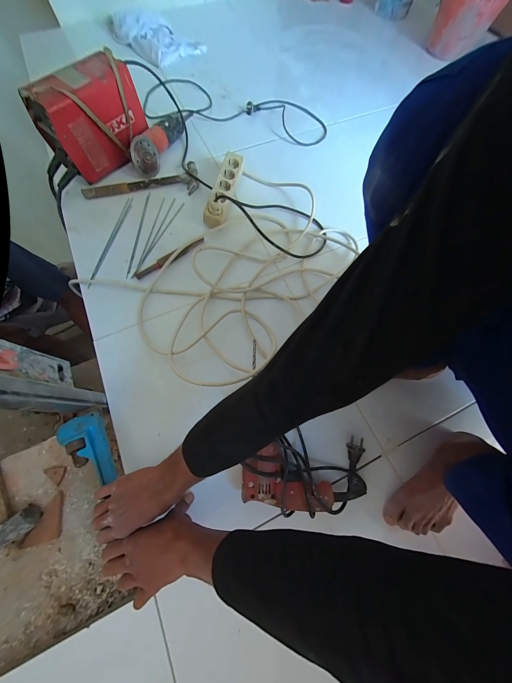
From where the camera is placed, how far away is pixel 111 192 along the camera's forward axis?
0.69 metres

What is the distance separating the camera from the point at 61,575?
1.427 ft

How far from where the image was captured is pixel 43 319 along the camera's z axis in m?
0.89

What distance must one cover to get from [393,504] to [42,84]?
1232 mm

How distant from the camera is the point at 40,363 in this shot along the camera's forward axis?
0.37 meters

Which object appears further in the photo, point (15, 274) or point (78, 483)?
point (15, 274)

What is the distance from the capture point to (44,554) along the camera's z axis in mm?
442

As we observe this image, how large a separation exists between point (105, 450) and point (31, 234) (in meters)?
2.12

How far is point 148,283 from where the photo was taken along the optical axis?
0.58 m

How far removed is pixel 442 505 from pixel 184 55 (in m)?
1.84

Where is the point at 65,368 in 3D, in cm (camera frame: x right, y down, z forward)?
(-36.1, 5.2, 42.1)

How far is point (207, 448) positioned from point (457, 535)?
0.46 metres

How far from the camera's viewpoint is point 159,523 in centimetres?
34.9

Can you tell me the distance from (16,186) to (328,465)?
2420mm

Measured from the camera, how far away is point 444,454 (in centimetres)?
42.1

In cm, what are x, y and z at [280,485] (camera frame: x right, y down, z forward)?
(4.5, 26.2, 40.4)

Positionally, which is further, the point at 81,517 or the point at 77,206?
the point at 77,206

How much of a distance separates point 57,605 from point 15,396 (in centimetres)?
44.1

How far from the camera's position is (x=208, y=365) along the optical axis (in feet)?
1.82

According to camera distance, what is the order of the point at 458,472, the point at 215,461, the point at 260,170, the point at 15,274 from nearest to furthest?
the point at 215,461 → the point at 458,472 → the point at 15,274 → the point at 260,170

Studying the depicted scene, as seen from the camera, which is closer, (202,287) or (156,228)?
(202,287)

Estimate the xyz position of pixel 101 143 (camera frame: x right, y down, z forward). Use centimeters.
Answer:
(-45.8, -58.7, 66.1)

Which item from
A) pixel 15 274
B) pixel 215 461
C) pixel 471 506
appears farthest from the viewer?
pixel 15 274
